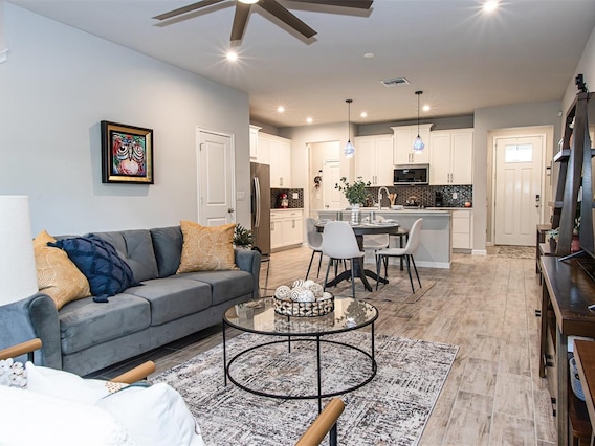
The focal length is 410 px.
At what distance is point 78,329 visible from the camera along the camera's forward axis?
245 cm

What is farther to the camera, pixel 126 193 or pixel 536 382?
pixel 126 193

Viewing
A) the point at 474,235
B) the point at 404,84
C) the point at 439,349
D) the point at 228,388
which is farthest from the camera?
the point at 474,235

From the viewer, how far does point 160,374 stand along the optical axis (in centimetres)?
269

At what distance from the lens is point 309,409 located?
7.24ft

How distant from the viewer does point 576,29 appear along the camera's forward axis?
387cm

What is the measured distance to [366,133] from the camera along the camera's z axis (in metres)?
9.14

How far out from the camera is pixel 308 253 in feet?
27.1

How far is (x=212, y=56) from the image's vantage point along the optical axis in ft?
15.0

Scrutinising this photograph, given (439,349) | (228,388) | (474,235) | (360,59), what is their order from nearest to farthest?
(228,388)
(439,349)
(360,59)
(474,235)

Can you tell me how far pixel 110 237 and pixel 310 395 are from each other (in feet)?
7.22

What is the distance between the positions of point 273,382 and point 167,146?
3.25m

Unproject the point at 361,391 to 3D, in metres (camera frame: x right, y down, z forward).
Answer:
(0.38, 0.99, 2.41)

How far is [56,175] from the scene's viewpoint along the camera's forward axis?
3648 mm

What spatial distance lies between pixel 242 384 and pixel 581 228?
2.20 metres

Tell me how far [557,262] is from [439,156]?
6.19 meters

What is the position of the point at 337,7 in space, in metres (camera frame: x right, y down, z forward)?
(0.33, -1.78, 3.39)

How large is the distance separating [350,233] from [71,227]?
2.73 metres

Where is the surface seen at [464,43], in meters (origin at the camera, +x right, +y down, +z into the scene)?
(1.72, -1.85, 4.18)

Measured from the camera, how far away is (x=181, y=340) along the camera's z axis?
11.0 ft

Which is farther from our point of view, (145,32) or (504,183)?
(504,183)

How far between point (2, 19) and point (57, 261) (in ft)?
7.01
